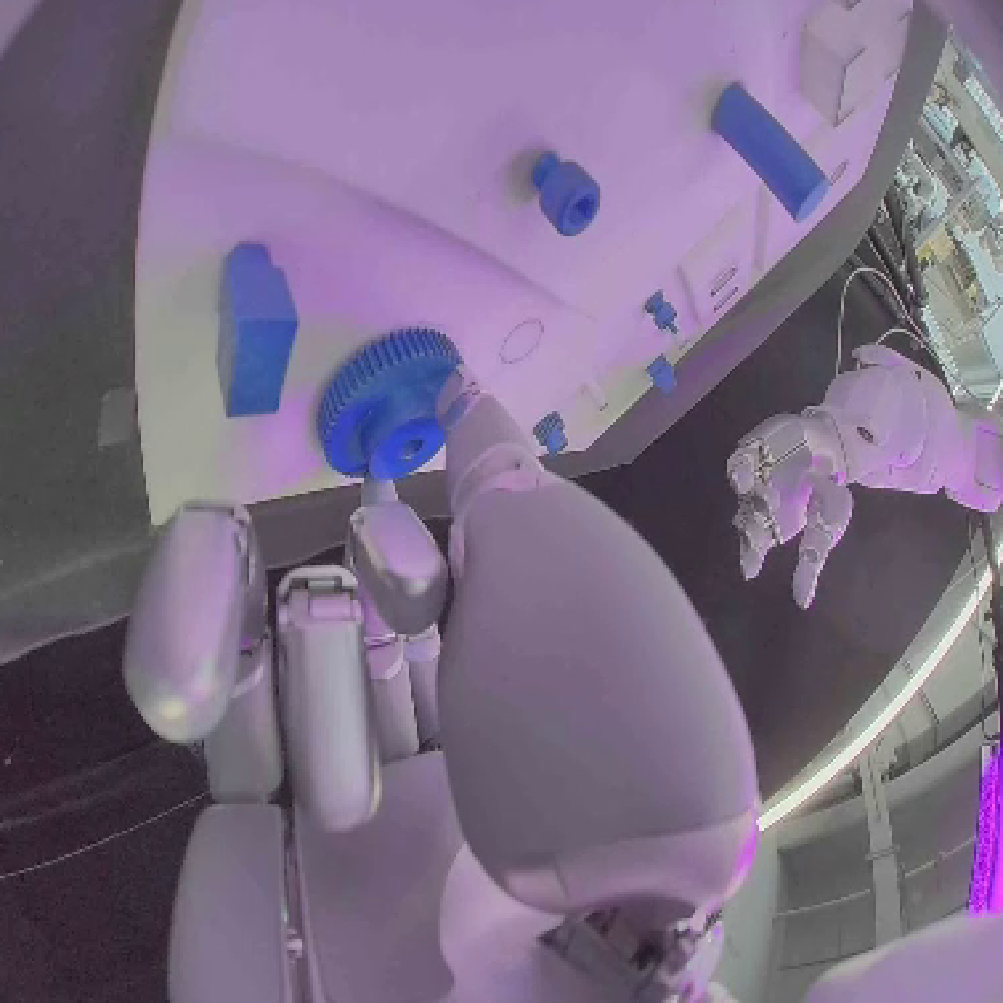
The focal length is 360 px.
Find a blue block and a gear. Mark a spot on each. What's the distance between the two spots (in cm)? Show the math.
Blue block: at (258, 327), depth ≈ 5.2 cm
Gear: at (386, 407), depth ≈ 11.3 cm
Difference across the image ≈ 1.0 cm
Depth difference = 11.3 - 5.2 = 6.1 cm
Distance = √(difference across the image² + depth difference²) = √(1.0² + 6.1²) = 6.2 cm
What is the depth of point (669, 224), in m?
0.128
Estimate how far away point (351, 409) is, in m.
0.108
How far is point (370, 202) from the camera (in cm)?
6.7
